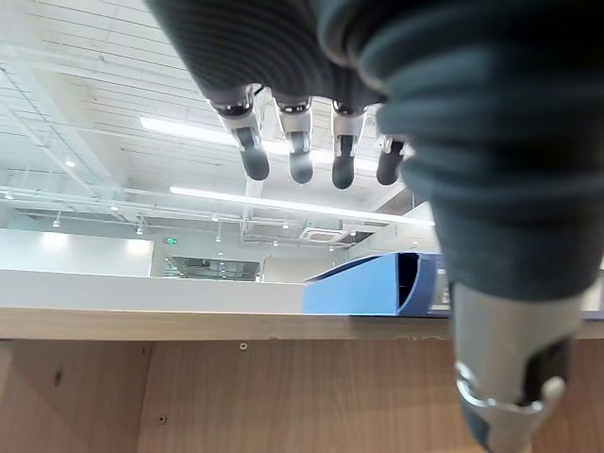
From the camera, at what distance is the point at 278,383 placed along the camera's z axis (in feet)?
1.428

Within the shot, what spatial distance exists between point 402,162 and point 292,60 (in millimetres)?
38

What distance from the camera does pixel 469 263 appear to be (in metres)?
0.066

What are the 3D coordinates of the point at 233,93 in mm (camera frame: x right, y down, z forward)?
(-22, -45, 88)

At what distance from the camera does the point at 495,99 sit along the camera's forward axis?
45 millimetres

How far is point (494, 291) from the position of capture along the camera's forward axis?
65 mm

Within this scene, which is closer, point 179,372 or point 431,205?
point 431,205

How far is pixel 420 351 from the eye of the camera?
0.509m

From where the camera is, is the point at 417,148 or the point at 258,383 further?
the point at 258,383

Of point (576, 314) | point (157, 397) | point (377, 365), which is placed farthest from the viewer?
point (377, 365)

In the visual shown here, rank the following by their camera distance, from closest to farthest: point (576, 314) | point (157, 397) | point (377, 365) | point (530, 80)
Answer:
point (530, 80) < point (576, 314) < point (157, 397) < point (377, 365)

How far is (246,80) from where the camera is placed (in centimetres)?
8.1

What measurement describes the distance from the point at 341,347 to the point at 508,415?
40.7cm

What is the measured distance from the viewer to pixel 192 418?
0.397 metres

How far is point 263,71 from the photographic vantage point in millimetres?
77

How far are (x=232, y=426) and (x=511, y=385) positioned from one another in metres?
0.429

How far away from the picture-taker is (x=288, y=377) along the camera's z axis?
17.32 inches

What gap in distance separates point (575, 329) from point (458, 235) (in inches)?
1.44

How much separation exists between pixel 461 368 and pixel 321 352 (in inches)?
15.62

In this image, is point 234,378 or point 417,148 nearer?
point 417,148

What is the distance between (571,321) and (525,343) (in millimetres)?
11

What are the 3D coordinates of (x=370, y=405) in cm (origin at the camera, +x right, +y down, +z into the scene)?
(9.8, 25.6, 47.4)

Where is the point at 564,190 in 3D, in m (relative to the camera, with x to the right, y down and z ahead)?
(0.043, -0.009, 0.050)
